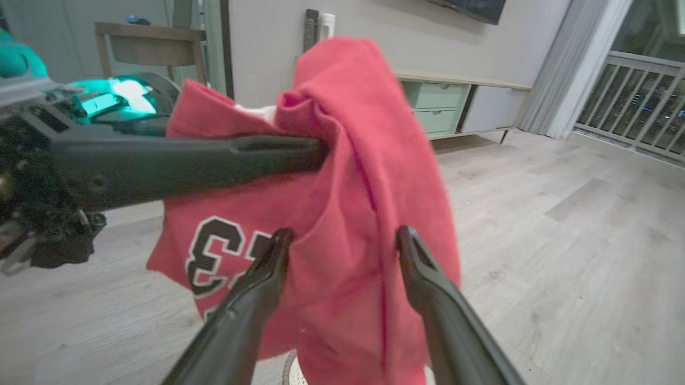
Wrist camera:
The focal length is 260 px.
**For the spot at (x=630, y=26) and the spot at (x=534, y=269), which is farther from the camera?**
spot at (x=630, y=26)

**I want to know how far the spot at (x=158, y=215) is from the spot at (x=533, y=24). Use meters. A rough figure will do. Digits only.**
3.29

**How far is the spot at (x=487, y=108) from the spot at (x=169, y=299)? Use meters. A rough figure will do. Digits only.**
2.21

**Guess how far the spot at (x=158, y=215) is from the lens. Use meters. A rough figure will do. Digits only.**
0.97

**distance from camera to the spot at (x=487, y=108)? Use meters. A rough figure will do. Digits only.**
1.98

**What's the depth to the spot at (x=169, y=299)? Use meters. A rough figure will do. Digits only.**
0.68

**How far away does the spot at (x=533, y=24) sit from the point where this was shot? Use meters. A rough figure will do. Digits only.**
2.41

